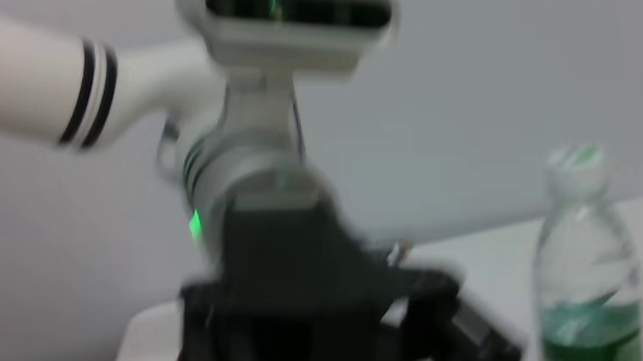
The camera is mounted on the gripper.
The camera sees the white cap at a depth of 41 cm.
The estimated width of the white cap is 3 cm.
